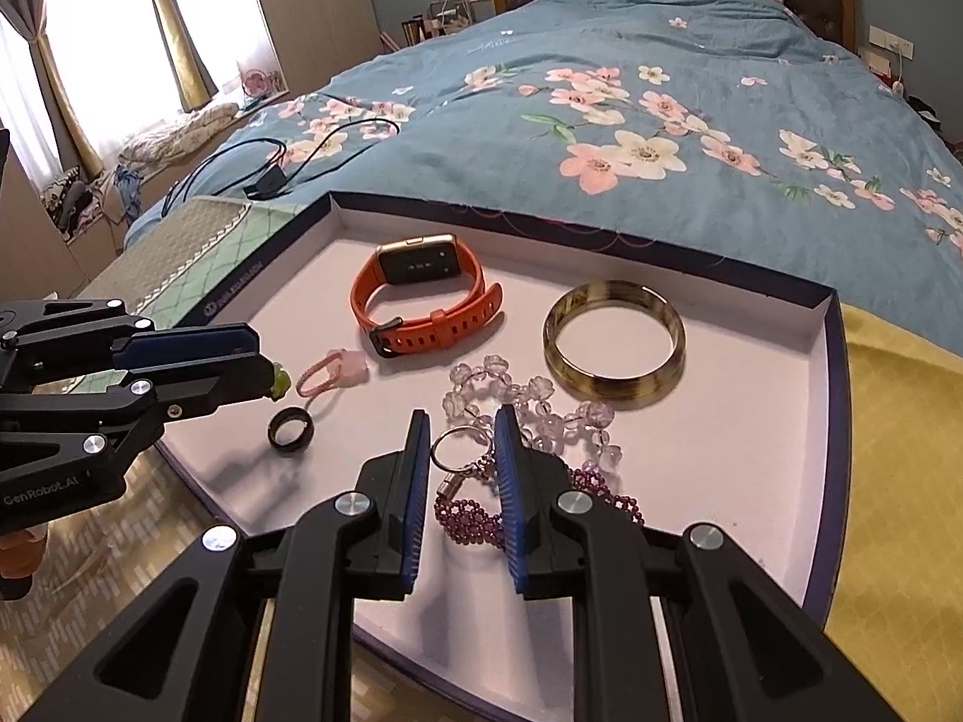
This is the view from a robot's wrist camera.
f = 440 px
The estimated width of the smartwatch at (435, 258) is 6 cm.
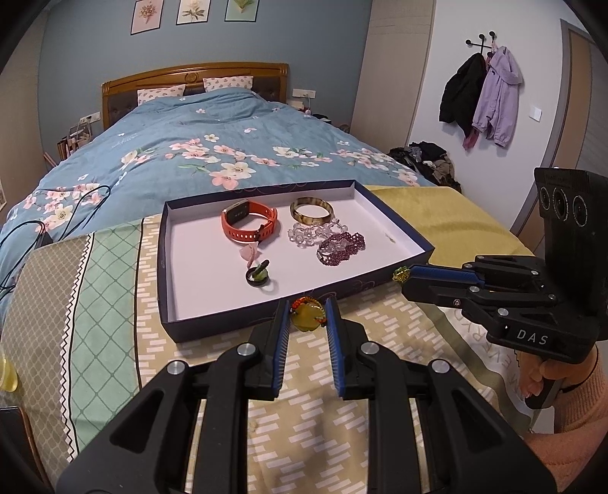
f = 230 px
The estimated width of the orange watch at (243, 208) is 7 cm.
